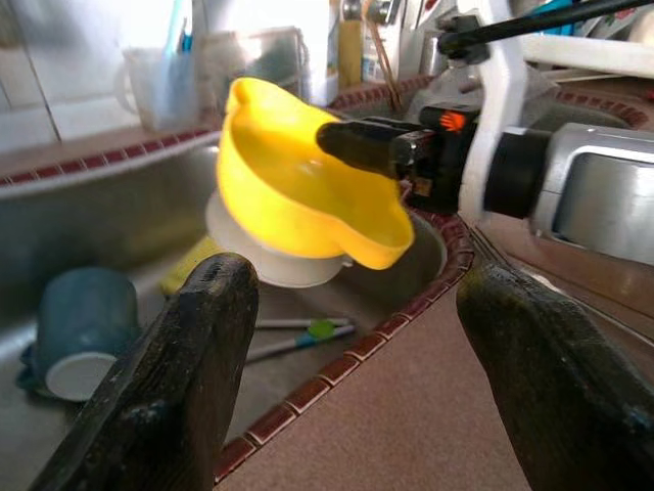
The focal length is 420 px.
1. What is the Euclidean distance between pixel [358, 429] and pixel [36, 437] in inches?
11.6 inches.
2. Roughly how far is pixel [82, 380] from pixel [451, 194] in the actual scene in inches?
12.0 inches.
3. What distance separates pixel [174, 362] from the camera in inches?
2.4 inches.
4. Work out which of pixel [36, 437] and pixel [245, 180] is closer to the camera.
Pixel [245, 180].
